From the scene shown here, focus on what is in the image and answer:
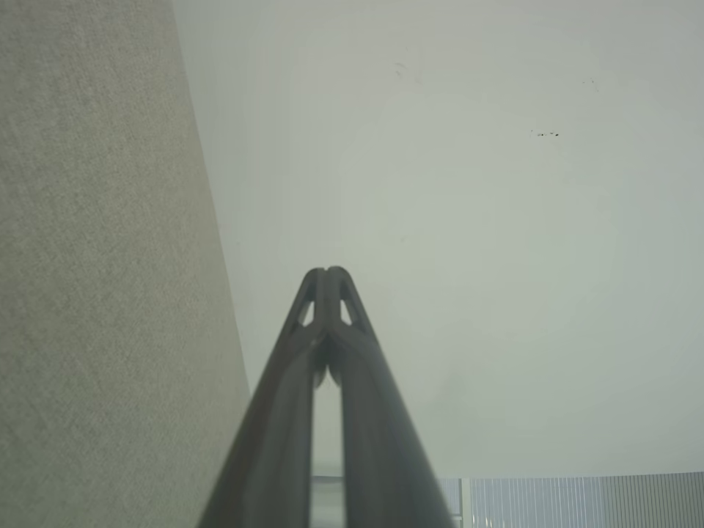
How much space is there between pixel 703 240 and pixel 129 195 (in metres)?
0.89

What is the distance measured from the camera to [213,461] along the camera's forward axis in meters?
0.39

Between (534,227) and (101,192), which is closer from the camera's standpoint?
(101,192)

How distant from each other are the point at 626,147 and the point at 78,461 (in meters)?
0.76

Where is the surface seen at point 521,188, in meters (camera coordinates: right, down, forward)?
(0.294, -0.131, 0.625)

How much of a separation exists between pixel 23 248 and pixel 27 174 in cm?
3.3

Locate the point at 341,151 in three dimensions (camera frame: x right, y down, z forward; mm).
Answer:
(-18, -190, 599)

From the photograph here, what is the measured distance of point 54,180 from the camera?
0.17m

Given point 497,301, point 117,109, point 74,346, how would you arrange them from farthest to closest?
point 497,301 > point 117,109 > point 74,346

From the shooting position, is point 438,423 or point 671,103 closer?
point 671,103

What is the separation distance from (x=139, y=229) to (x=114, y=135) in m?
0.06

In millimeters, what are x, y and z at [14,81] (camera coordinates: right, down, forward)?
(-146, -79, 141)

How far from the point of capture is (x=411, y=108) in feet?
1.85

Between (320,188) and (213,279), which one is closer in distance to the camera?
(213,279)

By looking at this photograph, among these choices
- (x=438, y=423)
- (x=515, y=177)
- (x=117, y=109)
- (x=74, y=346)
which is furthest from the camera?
(x=438, y=423)

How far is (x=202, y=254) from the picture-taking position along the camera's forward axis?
0.35 metres

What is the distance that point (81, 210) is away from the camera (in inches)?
7.31

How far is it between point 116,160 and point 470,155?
0.54 m

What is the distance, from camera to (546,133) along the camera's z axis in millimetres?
576

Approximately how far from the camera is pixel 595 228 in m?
0.64

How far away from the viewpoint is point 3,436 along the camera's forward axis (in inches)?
5.74

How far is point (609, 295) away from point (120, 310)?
82.8cm

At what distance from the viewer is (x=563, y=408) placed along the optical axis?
2.938 ft
